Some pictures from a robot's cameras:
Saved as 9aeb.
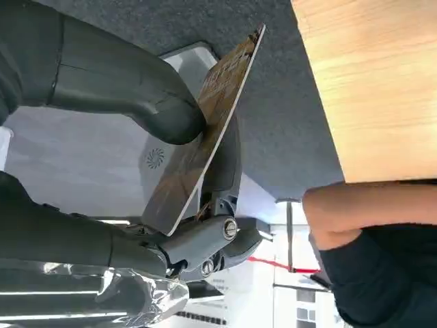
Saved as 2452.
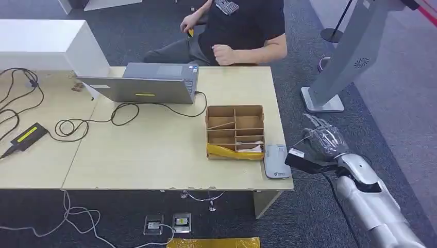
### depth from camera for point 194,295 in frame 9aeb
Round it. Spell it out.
one hundred seven centimetres

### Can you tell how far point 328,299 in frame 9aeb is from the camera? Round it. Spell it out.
five hundred fifteen centimetres

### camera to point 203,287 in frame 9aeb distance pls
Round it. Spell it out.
one hundred fourteen centimetres

